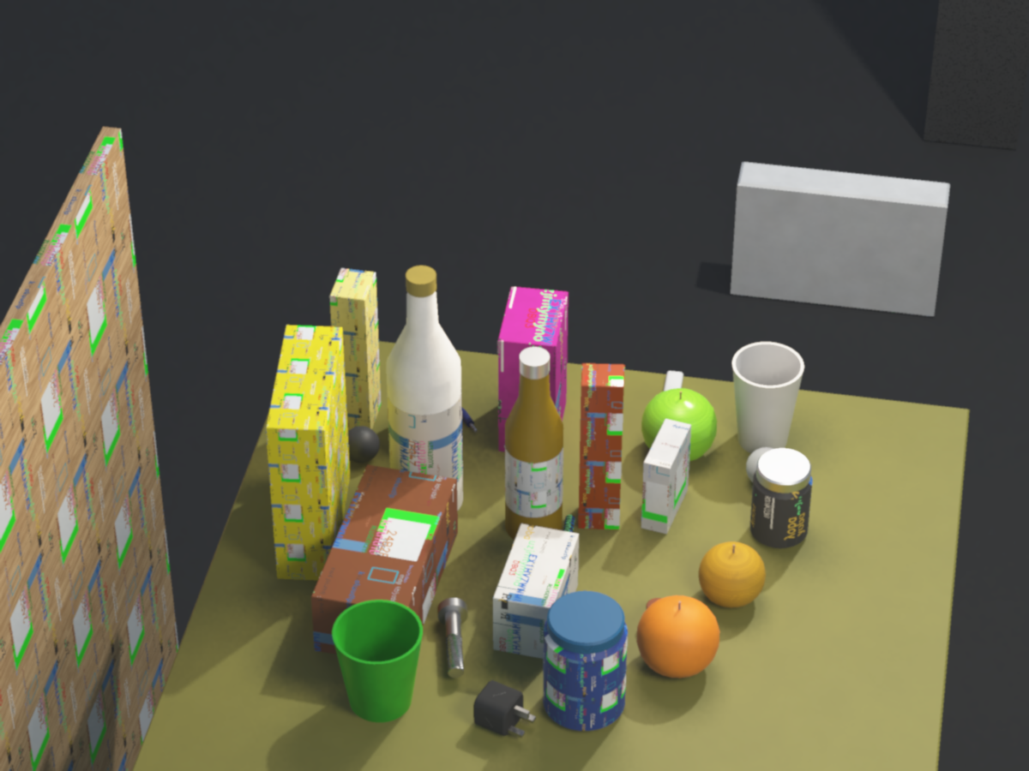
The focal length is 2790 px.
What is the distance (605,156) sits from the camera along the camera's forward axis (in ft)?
15.525

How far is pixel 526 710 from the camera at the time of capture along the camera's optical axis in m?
2.693

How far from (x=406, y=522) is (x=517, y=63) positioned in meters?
2.238

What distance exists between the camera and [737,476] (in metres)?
2.995

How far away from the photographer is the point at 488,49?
498.3 centimetres

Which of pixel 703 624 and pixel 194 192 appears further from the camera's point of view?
pixel 194 192

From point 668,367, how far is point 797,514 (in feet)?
4.722

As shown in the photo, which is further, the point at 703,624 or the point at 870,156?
the point at 870,156

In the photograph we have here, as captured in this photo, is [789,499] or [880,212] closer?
[789,499]

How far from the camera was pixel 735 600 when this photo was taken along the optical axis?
9.225ft

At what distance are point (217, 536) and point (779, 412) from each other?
4.177 feet

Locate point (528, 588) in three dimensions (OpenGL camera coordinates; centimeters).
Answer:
(1.4, -20.0, -276.1)

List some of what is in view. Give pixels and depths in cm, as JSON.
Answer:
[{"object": "bolt", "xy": [453, 622], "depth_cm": 279.5}, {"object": "charger", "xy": [501, 709], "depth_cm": 268.6}]

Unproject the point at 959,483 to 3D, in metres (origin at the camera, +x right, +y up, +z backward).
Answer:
(0.476, -0.105, -2.986)

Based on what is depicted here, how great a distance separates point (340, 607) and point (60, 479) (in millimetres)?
413

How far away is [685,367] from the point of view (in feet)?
14.126

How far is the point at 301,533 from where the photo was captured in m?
2.831

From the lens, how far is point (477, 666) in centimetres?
277.9
